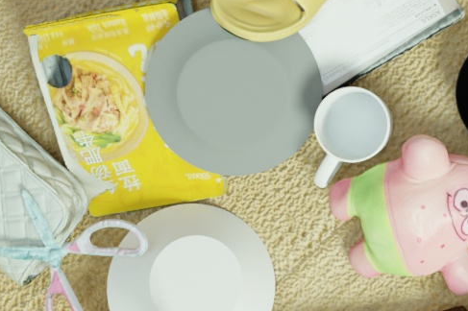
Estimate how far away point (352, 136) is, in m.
0.864
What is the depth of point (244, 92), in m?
0.885
